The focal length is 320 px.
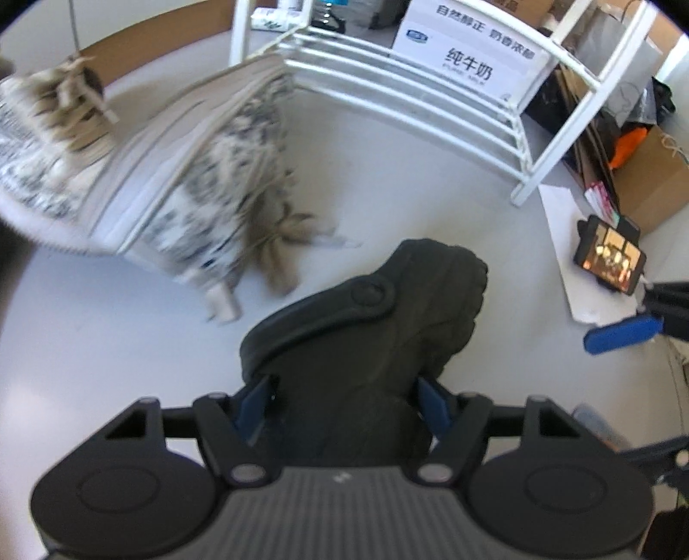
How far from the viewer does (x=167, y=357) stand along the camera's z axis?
0.696ft

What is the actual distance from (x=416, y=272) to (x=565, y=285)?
0.318m

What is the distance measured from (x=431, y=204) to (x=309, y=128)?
175mm

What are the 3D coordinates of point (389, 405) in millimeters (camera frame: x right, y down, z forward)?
(18, 38, 116)

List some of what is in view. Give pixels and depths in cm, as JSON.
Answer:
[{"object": "white carton", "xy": [470, 60], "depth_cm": 42.9}]

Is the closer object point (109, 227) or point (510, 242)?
point (109, 227)

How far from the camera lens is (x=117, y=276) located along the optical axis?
0.227 m

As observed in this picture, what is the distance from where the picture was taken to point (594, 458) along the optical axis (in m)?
0.051

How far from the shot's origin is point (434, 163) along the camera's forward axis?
0.374 metres

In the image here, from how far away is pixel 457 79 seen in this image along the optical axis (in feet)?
1.541

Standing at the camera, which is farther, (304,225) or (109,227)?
(304,225)

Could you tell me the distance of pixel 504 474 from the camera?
2.17 inches

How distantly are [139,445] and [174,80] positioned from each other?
518 millimetres

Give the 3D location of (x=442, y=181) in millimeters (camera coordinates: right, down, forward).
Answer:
(123, -152, 363)

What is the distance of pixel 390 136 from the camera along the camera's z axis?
14.79 inches

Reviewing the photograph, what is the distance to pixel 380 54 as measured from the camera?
47.6cm

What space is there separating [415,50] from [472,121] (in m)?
0.186

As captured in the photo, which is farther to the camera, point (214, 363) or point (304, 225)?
point (304, 225)
